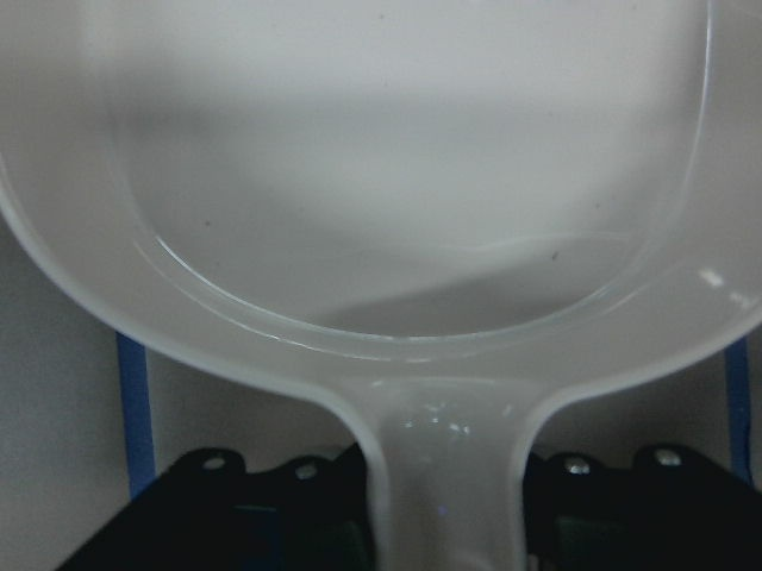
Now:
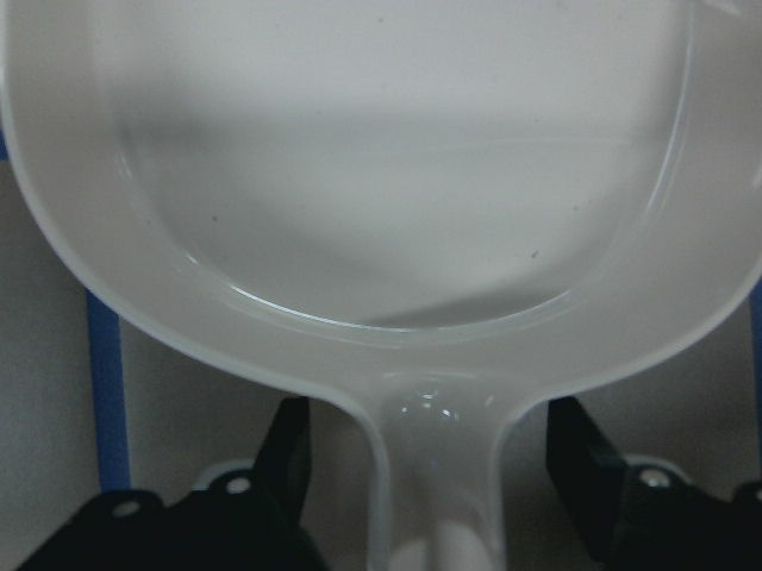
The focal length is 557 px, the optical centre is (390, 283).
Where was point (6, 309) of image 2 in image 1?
[43, 318]
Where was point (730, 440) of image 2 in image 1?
[705, 439]
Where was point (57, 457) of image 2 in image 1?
[90, 450]
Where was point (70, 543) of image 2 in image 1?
on the gripper
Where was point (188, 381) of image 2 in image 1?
[206, 382]
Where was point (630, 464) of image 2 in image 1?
on the gripper
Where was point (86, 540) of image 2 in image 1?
on the gripper
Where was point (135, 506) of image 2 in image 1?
on the gripper
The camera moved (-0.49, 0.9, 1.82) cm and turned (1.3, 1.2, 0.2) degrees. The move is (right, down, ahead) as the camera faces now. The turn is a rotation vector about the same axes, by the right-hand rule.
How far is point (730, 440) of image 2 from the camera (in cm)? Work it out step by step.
In image 1: (705, 439)
Lens distortion: small
With the camera's turn undone = (705, 439) rotated by (-1.3, -1.2, -0.2) degrees = (692, 450)
Disparity in x = 692 - 730 = -38 px
Pixels from centre = 692 - 390 = 302 px
Depth = (focal length * move right - pixels from centre * move ahead) / disparity = (557 * (-0.49) - 302 * 1.82) / (-38) = (-272.93 - 549.64) / (-38) = -822.57 / (-38) = 21.6 cm
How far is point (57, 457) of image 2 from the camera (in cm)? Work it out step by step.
In image 1: (90, 450)
Lens distortion: small
With the camera's turn undone = (90, 450) rotated by (-1.3, -1.2, -0.2) degrees = (73, 467)
Disparity in x = 73 - 57 = 16 px
Pixels from centre = 73 - 390 = -317 px
Depth = (focal length * move right - pixels from centre * move ahead) / disparity = (557 * (-0.49) - (-317) * 1.82) / 16 = (-272.93 - (-576.94)) / 16 = 304.01 / 16 = 19.0 cm
